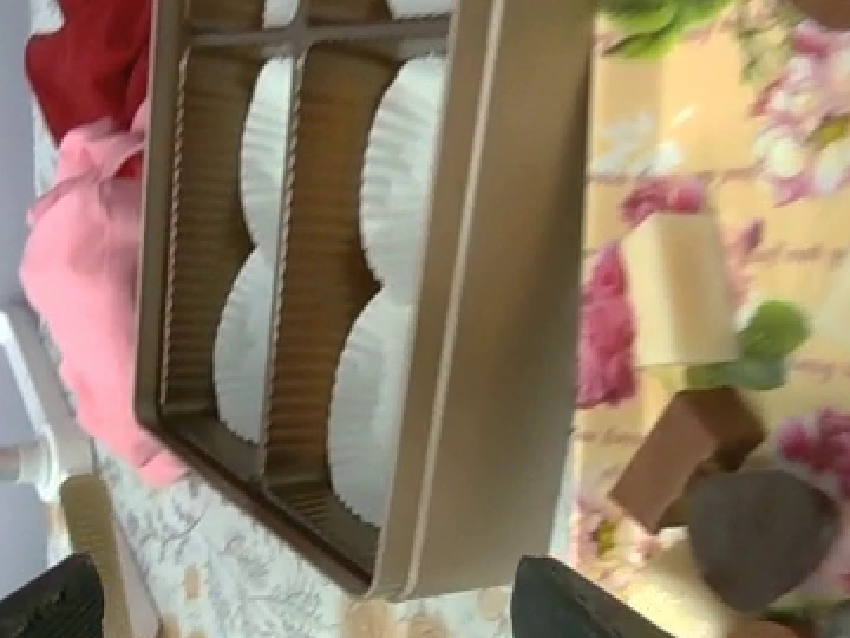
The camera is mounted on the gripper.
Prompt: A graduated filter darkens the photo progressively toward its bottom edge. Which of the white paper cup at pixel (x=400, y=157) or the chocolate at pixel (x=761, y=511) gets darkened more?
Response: the chocolate

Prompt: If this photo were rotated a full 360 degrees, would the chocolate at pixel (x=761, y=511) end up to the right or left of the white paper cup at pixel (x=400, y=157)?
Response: right

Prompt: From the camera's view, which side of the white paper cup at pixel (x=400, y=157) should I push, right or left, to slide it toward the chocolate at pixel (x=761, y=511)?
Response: left

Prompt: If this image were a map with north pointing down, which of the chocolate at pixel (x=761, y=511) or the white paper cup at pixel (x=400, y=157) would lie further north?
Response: the chocolate

